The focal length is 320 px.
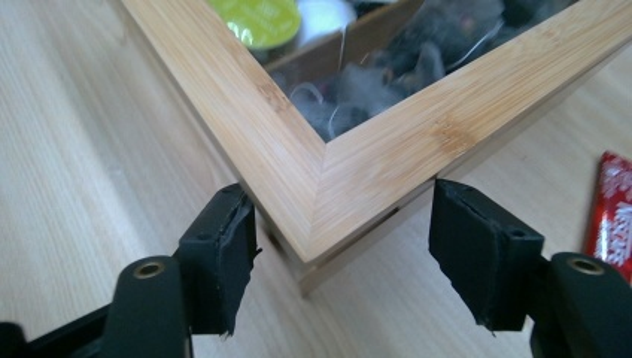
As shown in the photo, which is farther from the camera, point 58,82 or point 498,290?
point 58,82

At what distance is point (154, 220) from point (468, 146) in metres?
0.17

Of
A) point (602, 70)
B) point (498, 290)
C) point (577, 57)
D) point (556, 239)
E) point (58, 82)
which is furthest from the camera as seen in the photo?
point (602, 70)

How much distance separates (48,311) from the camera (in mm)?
164

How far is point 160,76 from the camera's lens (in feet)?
0.73

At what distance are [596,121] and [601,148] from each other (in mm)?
21

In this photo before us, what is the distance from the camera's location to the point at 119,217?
18.4 centimetres

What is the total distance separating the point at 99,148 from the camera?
20.0cm

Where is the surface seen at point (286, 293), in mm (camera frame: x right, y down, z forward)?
(-15, 60, 171)

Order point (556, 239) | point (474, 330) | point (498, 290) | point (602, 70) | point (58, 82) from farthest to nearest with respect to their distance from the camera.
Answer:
point (602, 70), point (58, 82), point (556, 239), point (474, 330), point (498, 290)

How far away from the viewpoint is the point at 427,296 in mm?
173

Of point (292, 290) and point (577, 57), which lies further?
point (292, 290)

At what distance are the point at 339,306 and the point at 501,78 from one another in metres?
0.13

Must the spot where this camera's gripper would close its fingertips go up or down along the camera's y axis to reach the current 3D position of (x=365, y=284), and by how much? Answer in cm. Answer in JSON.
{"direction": "down", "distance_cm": 4.8}

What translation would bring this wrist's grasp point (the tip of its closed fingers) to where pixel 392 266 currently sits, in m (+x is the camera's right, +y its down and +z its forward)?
(0.034, 0.039, 0.066)

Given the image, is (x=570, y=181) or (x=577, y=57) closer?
(x=577, y=57)

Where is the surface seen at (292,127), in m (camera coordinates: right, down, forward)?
(-0.006, -0.015, 0.092)

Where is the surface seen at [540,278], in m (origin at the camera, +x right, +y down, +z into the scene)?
(0.047, 0.020, 0.067)

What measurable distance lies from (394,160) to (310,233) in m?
0.03

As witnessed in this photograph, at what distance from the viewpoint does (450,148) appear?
0.09m

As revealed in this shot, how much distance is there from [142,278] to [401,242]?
148mm

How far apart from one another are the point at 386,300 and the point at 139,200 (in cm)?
15.1

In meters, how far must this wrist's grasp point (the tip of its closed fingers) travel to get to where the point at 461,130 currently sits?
0.04

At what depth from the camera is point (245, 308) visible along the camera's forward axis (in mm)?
167

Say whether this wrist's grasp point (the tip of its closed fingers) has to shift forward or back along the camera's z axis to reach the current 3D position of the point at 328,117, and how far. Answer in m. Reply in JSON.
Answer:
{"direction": "forward", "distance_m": 0.025}

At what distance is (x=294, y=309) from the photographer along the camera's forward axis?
6.61 inches

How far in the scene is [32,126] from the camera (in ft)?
0.67
